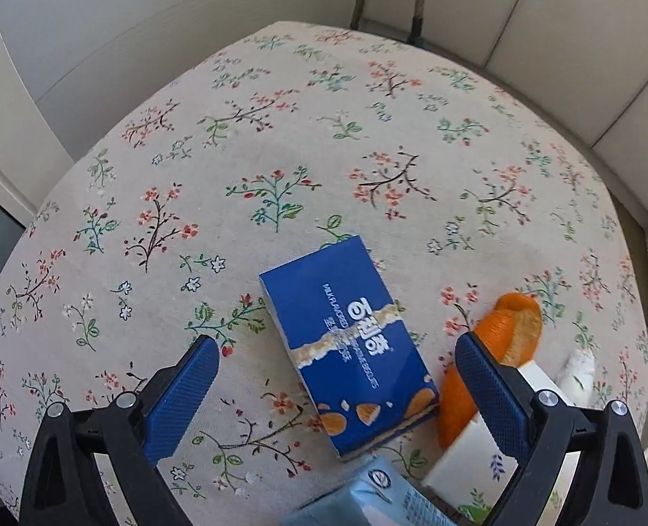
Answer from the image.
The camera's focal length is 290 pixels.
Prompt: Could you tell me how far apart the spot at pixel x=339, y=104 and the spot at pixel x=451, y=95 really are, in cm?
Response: ~10.7 cm

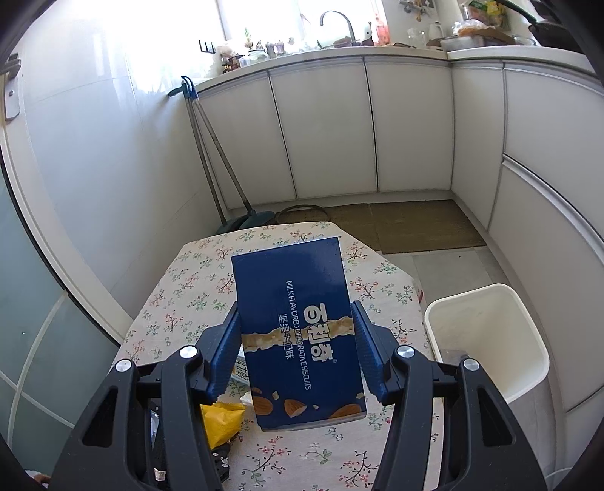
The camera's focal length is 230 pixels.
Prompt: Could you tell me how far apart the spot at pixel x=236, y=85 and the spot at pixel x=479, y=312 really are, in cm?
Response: ~115.0 cm

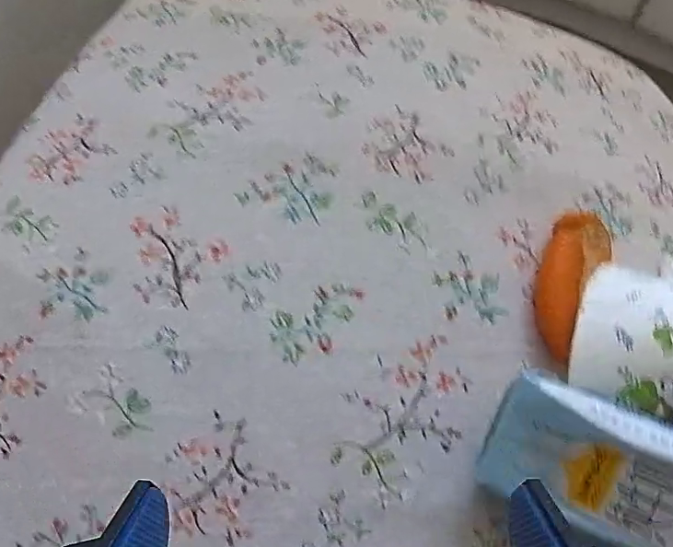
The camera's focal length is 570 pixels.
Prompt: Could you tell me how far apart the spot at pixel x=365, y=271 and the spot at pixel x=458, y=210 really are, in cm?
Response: ~7.2 cm

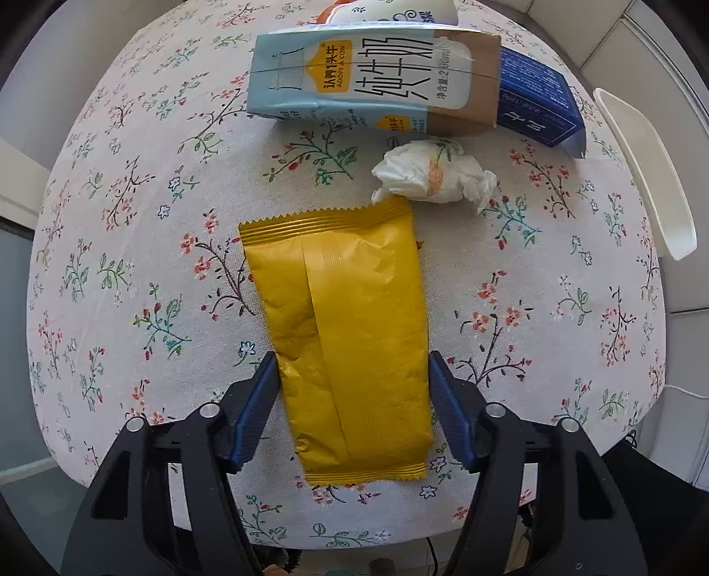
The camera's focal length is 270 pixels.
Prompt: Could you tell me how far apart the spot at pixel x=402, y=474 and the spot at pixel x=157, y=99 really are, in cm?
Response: ~30.9 cm

